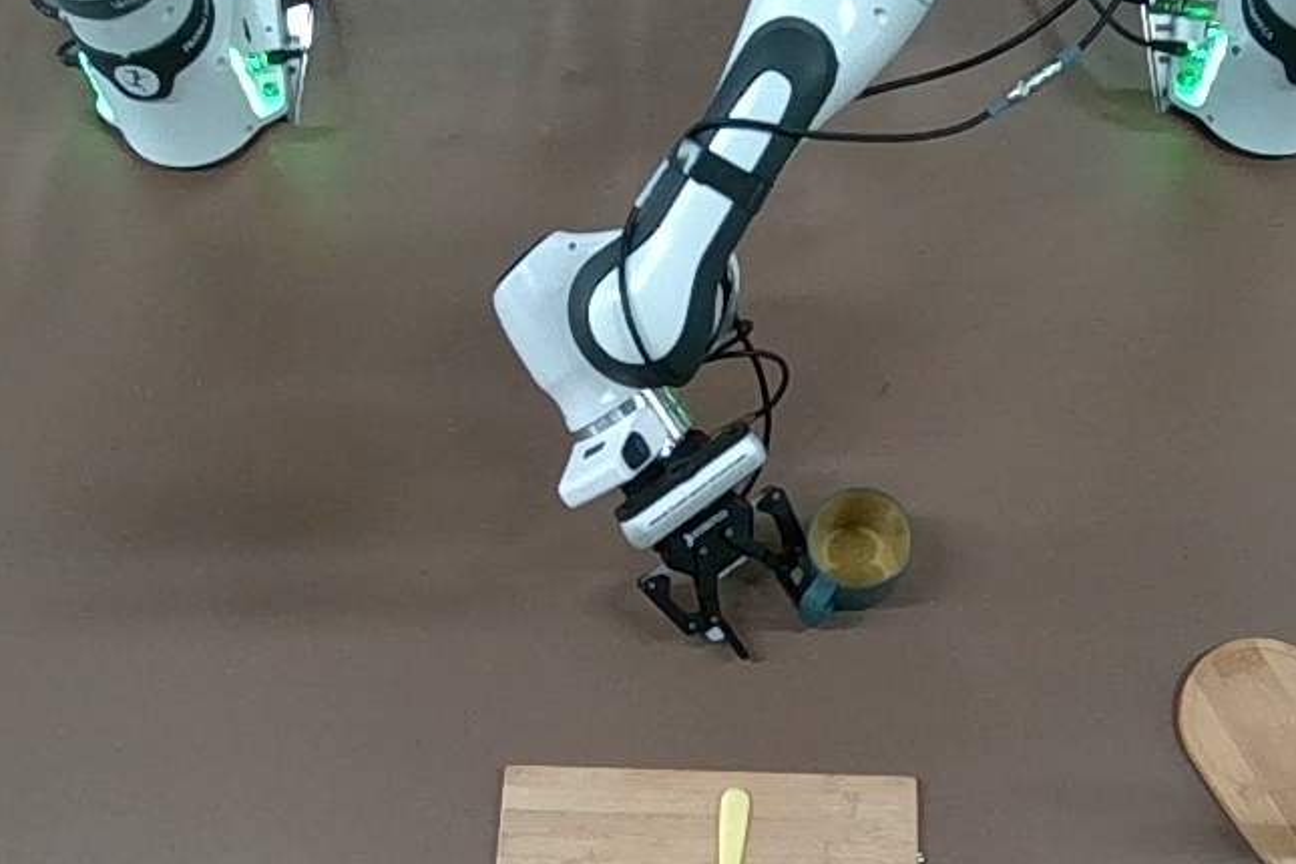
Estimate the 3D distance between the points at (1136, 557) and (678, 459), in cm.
42.1
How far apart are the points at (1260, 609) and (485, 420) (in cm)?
69.2
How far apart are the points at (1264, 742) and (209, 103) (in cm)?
109.8
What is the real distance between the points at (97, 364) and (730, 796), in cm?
70.7
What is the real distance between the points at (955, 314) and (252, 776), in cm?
73.6
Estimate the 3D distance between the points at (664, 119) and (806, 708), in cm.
60.1
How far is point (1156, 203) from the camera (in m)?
1.261
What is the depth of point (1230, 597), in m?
1.119
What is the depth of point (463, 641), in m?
1.120
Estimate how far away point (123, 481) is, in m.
1.177
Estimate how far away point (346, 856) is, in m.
1.056
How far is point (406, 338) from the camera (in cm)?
122.1
